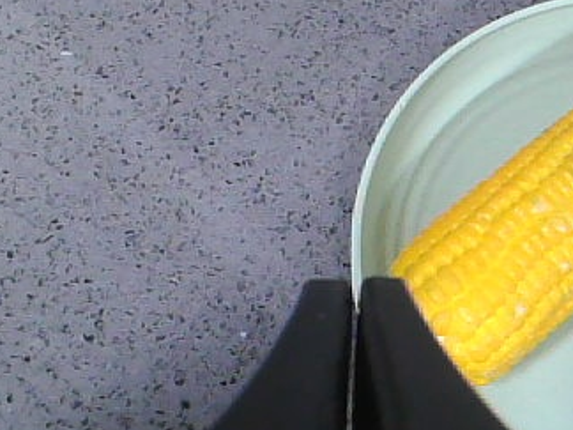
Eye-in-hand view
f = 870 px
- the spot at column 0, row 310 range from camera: 31.2 centimeters
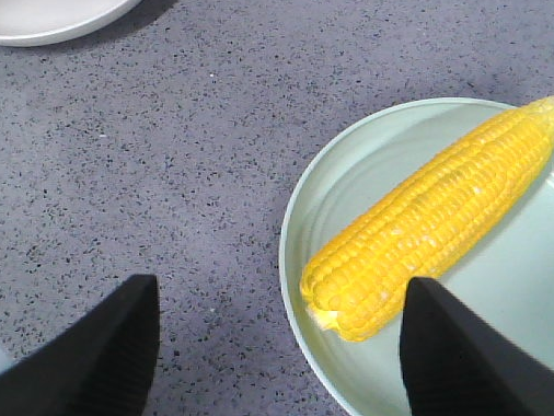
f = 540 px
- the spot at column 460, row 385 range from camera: 9.1 centimeters
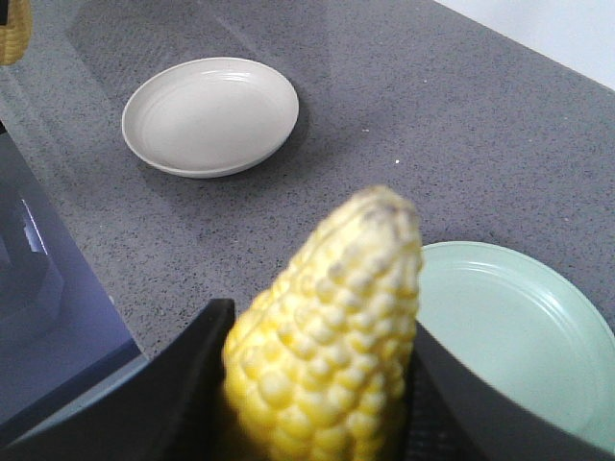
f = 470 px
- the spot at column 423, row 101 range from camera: 57.0 centimeters
